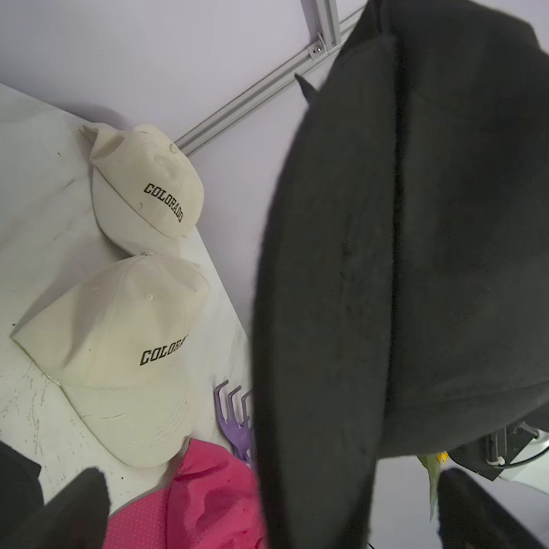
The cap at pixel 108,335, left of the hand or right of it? Left
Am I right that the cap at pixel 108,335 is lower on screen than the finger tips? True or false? False
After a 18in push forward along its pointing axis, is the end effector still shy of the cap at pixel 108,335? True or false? False
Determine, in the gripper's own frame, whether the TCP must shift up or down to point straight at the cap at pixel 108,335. Down
